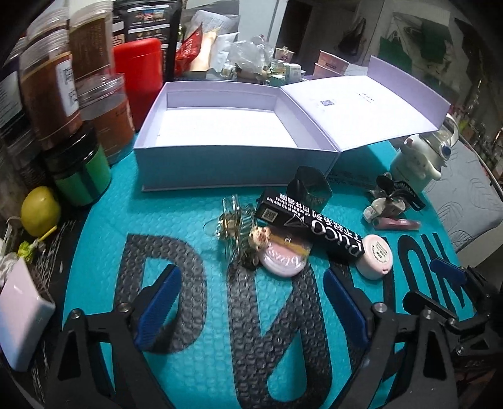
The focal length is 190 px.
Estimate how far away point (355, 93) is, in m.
0.261
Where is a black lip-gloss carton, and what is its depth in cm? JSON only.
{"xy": [276, 209], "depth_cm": 15.9}
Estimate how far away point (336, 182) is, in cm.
26.2
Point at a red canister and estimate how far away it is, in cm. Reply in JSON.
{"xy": [144, 84], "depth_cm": 20.7}
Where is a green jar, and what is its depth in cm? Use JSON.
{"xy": [86, 186], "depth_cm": 14.9}
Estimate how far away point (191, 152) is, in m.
0.166
